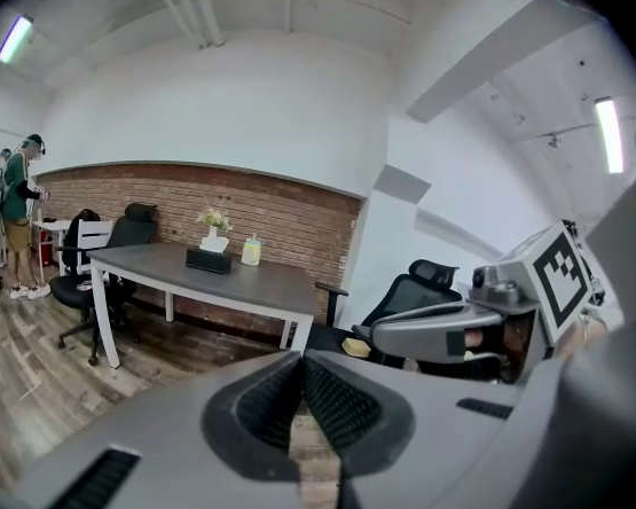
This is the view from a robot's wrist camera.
Quick one: how much further out is the point @ <251, 250> than the black tissue box @ <209, 260>, in centimeters? Number only. -> 34.0
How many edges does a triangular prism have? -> Nine edges
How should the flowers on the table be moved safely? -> Grip the white container at its base and keep it upright, without squeezing the blooms.
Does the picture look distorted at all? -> Yes, the wide-angle lens makes straight lines such as the top of the brick wall look curved.
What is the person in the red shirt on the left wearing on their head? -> The person on the left is wearing a green shirt, not a red one, and has a dark cap on.
